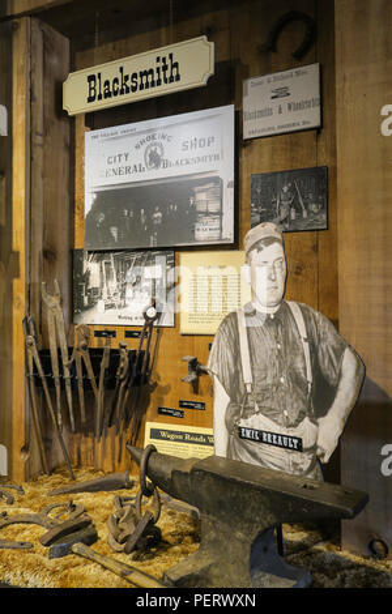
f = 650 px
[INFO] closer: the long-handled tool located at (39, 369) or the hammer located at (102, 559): hammer
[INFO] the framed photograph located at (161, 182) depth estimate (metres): 2.36
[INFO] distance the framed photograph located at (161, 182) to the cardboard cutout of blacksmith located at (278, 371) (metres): 0.82
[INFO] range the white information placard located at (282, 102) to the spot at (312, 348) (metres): 0.82
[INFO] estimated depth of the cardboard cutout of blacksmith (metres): 2.01
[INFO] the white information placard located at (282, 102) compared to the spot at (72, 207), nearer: white information placard located at (282, 102)
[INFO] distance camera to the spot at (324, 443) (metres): 1.93
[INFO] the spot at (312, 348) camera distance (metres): 1.97
